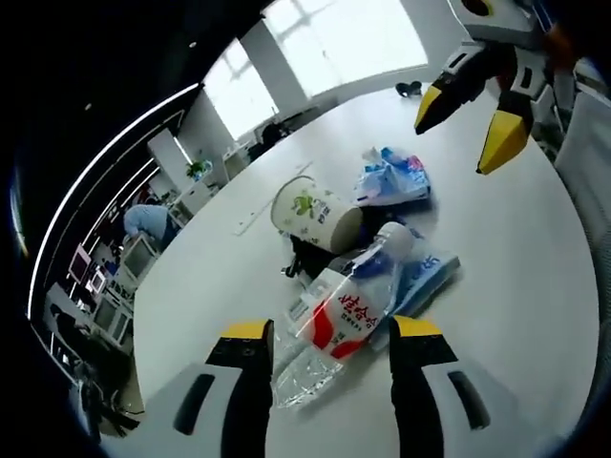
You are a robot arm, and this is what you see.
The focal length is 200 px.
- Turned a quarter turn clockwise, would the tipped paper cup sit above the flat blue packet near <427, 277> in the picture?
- yes
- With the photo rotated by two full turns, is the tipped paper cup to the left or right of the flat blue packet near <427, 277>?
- left
